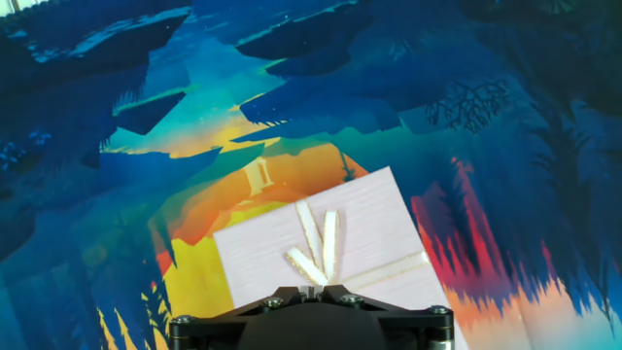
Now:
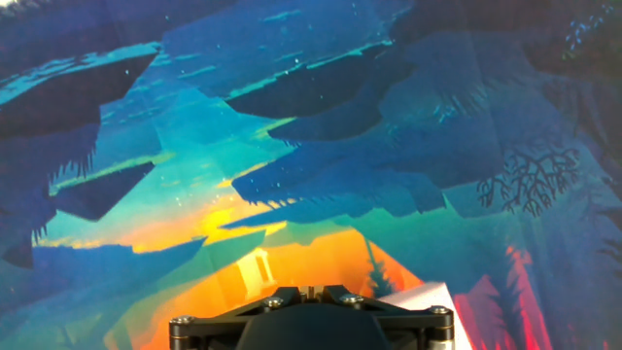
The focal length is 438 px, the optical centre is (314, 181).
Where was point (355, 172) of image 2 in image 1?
[331, 99]
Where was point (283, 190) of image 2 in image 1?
[277, 113]
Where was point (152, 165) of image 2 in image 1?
[183, 94]
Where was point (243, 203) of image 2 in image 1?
[248, 123]
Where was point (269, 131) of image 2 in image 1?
[267, 69]
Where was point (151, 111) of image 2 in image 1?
[183, 55]
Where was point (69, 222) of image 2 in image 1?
[125, 135]
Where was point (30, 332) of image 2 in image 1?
[95, 216]
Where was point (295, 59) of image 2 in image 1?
[285, 16]
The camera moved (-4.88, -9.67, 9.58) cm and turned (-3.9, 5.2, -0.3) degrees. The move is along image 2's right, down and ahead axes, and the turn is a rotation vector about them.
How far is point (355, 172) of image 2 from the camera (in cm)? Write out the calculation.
In image 1: (331, 99)
Lens distortion: small
With the camera's turn undone = (331, 99) rotated by (3.9, -5.2, 0.3) degrees = (292, 68)
Disparity in y = 68 − 172 = -104 px
Pixels from centre = 68 − 181 = -113 px
Depth = (focal length × move down − pixels from centre × move ahead) / disparity = (438 × (-9.67) − (-113) × 9.58) / (-104) = (-4235.46 − (-1082.54)) / (-104) = -3152.92 / (-104) = 30.3 cm
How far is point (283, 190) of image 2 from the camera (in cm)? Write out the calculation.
In image 1: (277, 113)
Lens distortion: small
With the camera's turn undone = (277, 113) rotated by (3.9, -5.2, 0.3) degrees = (236, 81)
Disparity in y = 81 − 190 = -109 px
Pixels from centre = 81 − 181 = -100 px
Depth = (focal length × move down − pixels from centre × move ahead) / disparity = (438 × (-9.67) − (-100) × 9.58) / (-109) = (-4235.46 − (-958)) / (-109) = -3277.46 / (-109) = 30.1 cm
